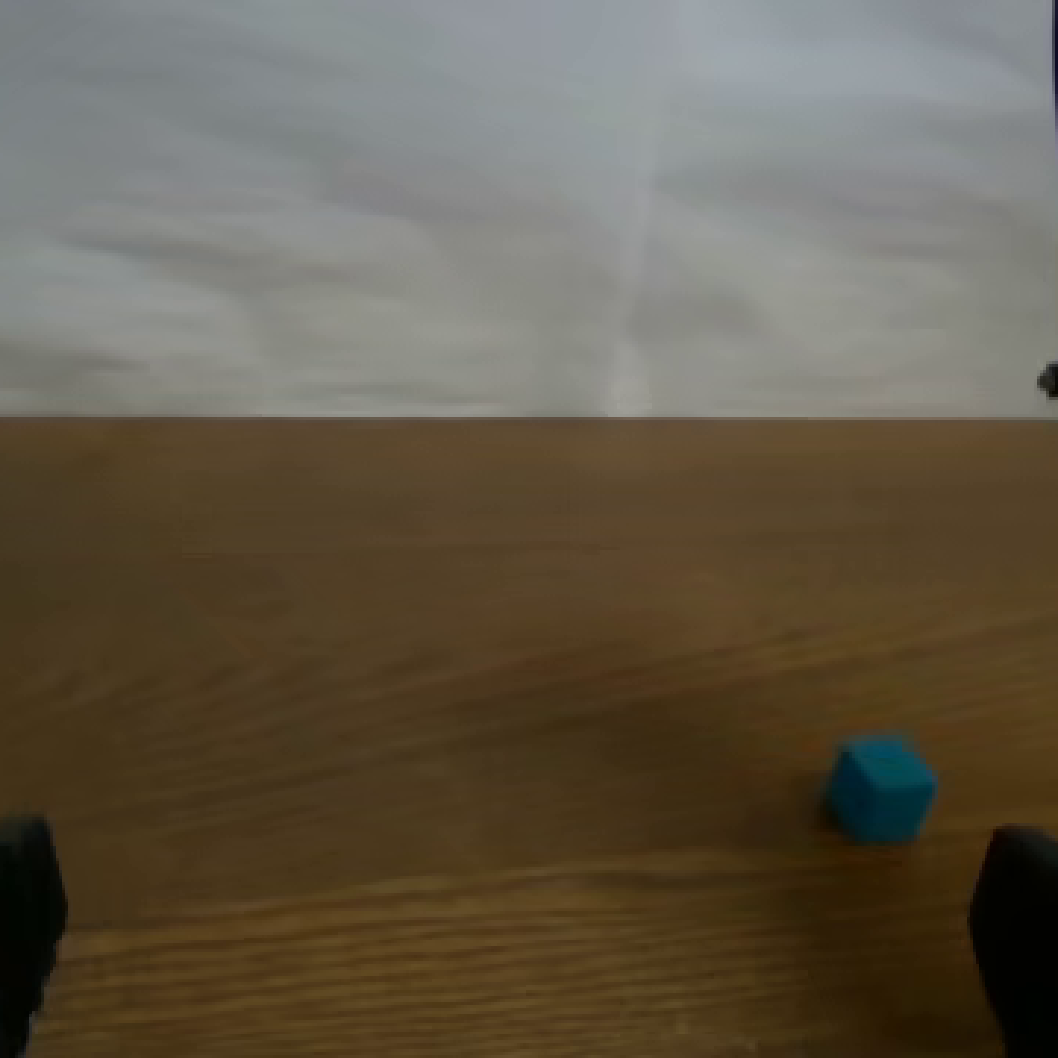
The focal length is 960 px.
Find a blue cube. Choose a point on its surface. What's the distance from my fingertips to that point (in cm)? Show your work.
Where the fingertips would meet: at (508, 883), depth ≈ 9.6 cm
Blue cube: at (883, 789), depth ≈ 34.1 cm
Ahead = object depth − fingertip depth = 34.1 − 9.6 = 24.5 cm
Right of the fingertips ≈ 13.5 cm
Down from the fingertips ≈ 5.7 cm
Straight-line distance = √(ahead² + right² + down²) = √(24.5² + 13.5² + 5.7²) = 28.5 cm
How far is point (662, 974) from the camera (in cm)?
29.4
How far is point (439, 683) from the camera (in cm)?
40.7
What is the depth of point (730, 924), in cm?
31.2
